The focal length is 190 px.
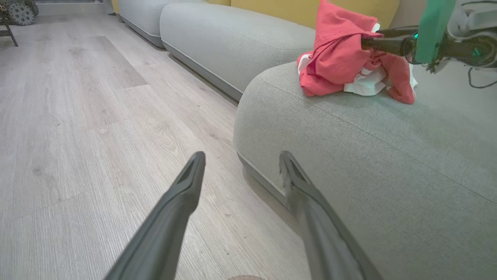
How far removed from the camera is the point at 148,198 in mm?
536

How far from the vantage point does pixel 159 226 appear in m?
0.07

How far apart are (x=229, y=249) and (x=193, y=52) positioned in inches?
41.19

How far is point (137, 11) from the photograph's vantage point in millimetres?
1618

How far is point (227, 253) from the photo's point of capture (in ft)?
1.48

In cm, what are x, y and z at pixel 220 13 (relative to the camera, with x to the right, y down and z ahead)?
(-14.8, -66.5, 104.5)

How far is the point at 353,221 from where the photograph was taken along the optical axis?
335mm

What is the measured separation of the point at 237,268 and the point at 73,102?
1.00 meters

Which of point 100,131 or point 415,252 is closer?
point 415,252

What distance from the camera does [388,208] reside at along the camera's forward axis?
28.9 centimetres

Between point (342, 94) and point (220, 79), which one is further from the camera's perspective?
point (220, 79)

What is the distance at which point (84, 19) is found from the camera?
2.20 meters

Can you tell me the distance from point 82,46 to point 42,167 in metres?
1.36

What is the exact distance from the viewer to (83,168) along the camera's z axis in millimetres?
583

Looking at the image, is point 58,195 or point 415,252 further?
point 58,195

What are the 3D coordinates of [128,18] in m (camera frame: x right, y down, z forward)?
(-1.216, -1.186, 1.903)

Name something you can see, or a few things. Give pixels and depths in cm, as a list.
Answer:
- seat (349,163): 31.7 cm

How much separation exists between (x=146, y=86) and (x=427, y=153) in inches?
46.58
